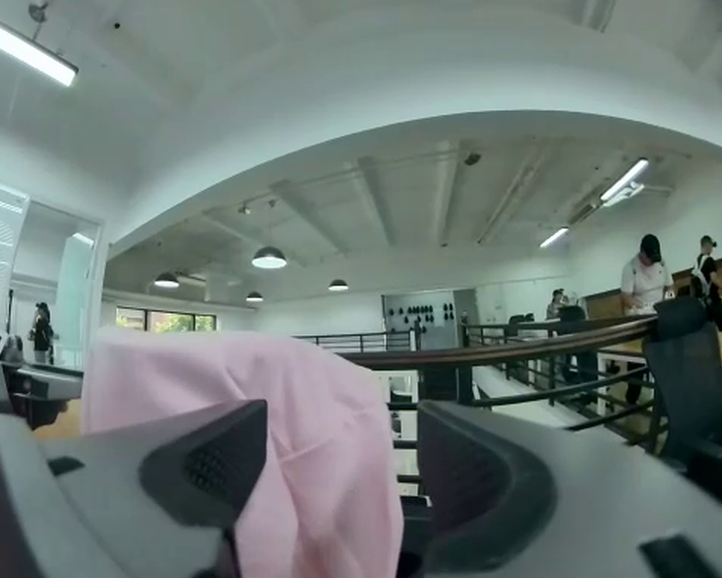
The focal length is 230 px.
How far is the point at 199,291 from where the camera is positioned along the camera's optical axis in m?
5.402

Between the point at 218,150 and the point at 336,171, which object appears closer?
the point at 218,150

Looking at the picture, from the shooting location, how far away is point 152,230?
1.853 metres

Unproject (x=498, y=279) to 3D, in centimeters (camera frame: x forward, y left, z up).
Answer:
(608.0, -389.8, 27.7)

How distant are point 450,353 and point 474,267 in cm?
612.3

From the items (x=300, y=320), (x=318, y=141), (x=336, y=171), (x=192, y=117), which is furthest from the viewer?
(x=300, y=320)

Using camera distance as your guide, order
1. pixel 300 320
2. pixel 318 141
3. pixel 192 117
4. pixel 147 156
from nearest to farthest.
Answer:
pixel 318 141 → pixel 192 117 → pixel 147 156 → pixel 300 320

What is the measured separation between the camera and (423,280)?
6.615 meters

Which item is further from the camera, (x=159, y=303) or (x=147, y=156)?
(x=159, y=303)

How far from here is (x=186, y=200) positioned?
5.088 feet

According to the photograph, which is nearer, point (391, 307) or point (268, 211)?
point (268, 211)

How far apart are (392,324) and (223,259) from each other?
538.9 cm

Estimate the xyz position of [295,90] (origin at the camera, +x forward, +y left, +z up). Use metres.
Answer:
(1.477, 0.488, 1.643)

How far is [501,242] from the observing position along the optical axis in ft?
20.796

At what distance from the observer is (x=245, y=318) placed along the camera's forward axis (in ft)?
20.765

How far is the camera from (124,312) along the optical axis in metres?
4.326

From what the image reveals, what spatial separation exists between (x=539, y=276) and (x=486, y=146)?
14.553ft

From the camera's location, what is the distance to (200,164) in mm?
1596

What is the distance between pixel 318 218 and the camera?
5.454 metres

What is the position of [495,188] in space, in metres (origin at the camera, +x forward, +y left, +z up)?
(4.290, -2.846, 2.077)

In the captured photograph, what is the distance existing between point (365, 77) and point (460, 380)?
2.020 m

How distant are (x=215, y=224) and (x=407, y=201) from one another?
4.355 meters

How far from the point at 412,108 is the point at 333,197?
3.751 metres
